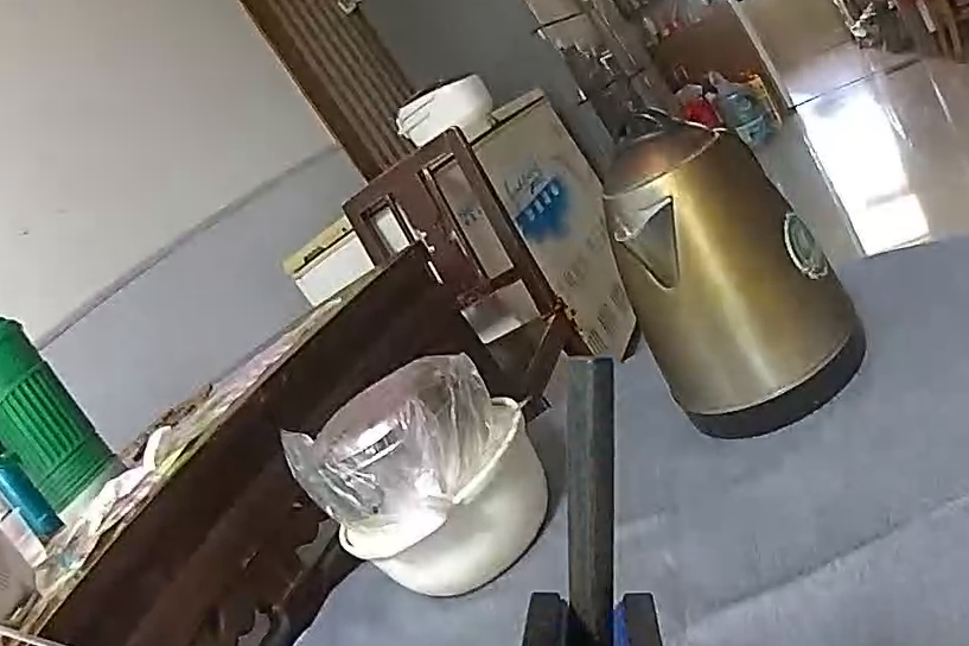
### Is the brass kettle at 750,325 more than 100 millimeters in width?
yes

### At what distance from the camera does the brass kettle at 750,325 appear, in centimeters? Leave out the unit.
47.6

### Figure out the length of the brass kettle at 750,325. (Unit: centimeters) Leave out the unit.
22.5

